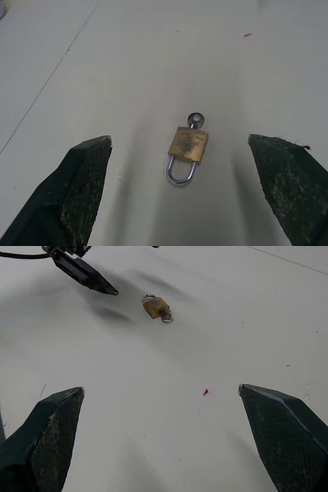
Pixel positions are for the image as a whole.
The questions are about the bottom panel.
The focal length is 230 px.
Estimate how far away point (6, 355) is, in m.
0.262
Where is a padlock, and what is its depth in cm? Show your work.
Position in the image: (156, 307)
Edges: (150, 316), (164, 301)
Size in pixels = √((164 − 150)² + (316 − 301)²) = 21 px
Actual size ≈ 2.5 cm
Depth = focal length × actual size / size in pixels = 230 × 2.5 / 21 = 27.4 cm
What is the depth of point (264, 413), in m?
0.083
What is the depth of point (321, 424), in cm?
6.5
